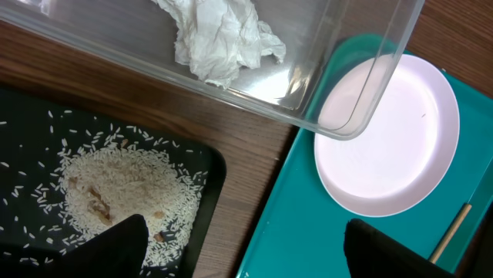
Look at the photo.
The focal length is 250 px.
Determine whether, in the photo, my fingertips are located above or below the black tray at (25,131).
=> below
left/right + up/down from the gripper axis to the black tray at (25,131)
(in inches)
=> left 7.9, down 0.8
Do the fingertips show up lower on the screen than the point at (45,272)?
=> no
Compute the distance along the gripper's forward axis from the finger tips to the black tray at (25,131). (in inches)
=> 5.3
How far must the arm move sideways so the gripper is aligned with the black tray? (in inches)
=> left 7.9
